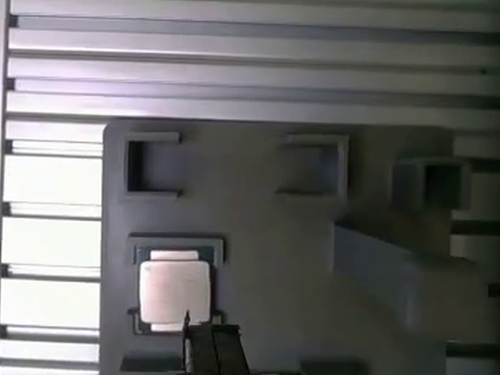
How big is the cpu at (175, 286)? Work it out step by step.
True span ≈ 4.3 cm
Endpoints: (175, 261), (175, 332)
Span in pixels = 332 - 261 = 71 px
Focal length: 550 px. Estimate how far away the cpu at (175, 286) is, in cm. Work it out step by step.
Distance from the camera = focal length × true span / span in pixels = 550 × 4.3 / 71 = 33.3 cm
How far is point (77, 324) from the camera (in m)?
0.35
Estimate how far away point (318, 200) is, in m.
0.31
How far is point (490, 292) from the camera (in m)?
0.34
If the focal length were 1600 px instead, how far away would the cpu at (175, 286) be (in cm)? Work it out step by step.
Distance from the camera = focal length × true span / span in pixels = 1600 × 4.3 / 71 = 96.9 cm
